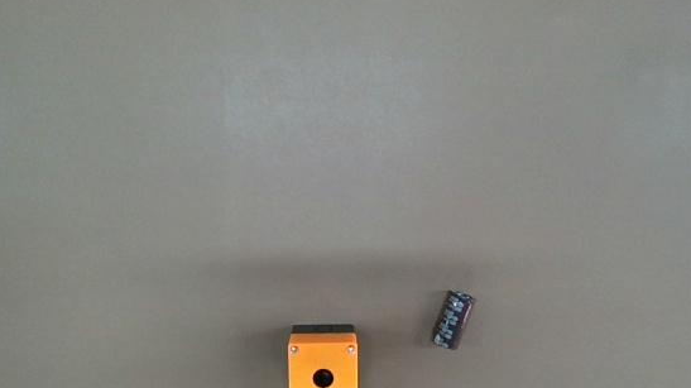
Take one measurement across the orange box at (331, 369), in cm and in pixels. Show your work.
Physical size ≈ 7.1 cm
Opposite edges: (288, 369), (356, 369)
Apparent size = 356 - 288 = 68 px
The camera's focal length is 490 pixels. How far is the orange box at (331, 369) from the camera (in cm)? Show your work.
Distance from the camera = focal length · physical size / apparent size = 490 · 7.1 / 68 = 51.2 cm
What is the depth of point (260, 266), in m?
0.55
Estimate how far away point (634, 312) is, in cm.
57.7
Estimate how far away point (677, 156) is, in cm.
54.6
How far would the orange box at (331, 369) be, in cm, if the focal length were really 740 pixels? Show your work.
Distance from the camera = focal length · physical size / apparent size = 740 · 7.1 / 68 = 77.3 cm
